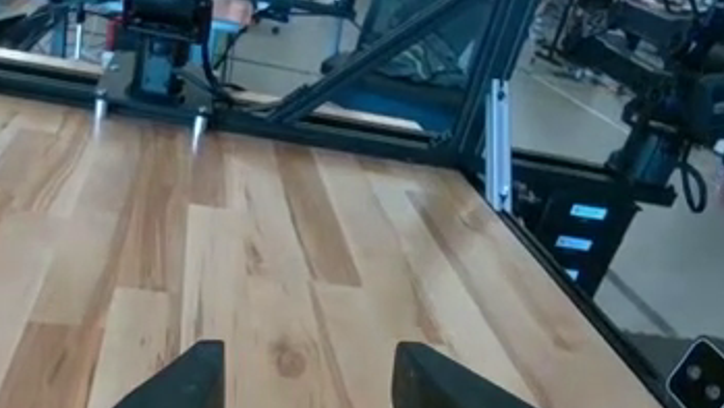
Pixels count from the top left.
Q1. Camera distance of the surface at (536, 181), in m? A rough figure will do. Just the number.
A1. 0.85

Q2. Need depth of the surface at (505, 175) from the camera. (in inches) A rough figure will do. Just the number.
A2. 30

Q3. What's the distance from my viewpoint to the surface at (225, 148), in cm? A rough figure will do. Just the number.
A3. 69

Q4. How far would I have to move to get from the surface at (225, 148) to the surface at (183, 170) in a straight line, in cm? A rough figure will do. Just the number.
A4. 9

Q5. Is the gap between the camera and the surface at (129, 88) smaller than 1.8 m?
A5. Yes

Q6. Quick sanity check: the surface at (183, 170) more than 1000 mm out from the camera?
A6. No

